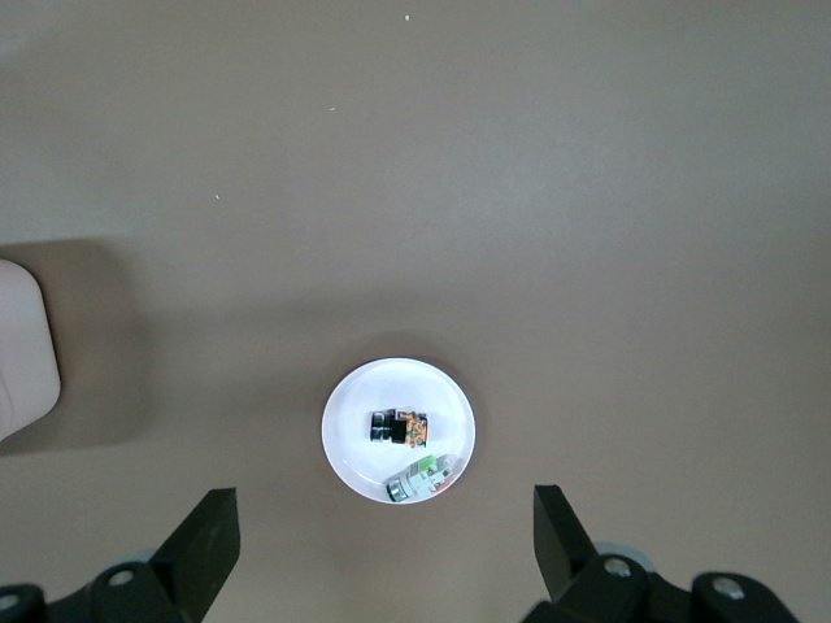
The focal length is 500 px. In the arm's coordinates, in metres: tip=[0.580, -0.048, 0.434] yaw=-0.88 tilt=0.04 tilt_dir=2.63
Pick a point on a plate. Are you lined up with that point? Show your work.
Plate: pixel (384, 383)
Where the gripper would land: (420, 315)
Gap right in the picture ≈ -0.044 m
Gap up in the picture ≈ -0.082 m
Picture right, in the arm's axes = (cos(yaw), sin(yaw)) = (cos(-0.88), sin(-0.88)) = (0.637, -0.771)
Picture up, in the arm's axes = (-sin(yaw), cos(yaw)) = (0.771, 0.637)
Move = gap right × picture right + gap up × picture up = -0.044 × (0.637, -0.771) + (-0.082) × (0.771, 0.637) = (-0.091, -0.018) m
Target = tip + move = (0.580, -0.048) + (-0.091, -0.018) = (0.489, -0.066) m
Length of the move = √((-0.091)² + (-0.018)²) = 0.093 m
Lined up (within 0.02 m)? 0.093 ≥ 0.02, so no
